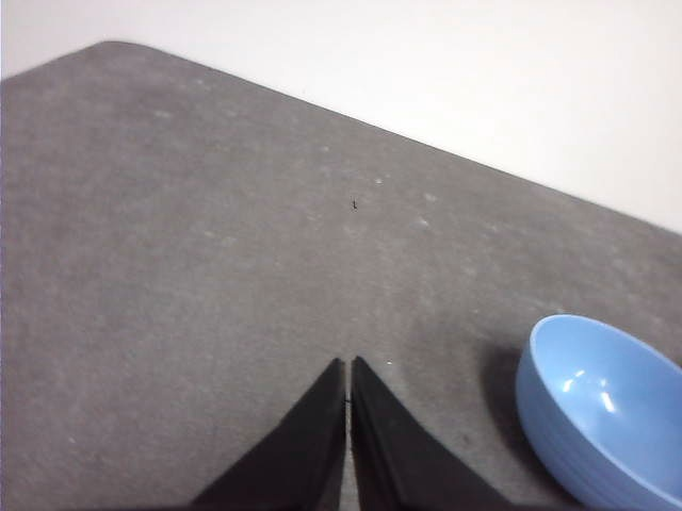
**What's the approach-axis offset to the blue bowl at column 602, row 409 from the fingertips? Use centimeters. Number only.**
16.7

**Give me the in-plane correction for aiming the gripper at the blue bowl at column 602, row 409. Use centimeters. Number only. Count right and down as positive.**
(17.1, 14.2)

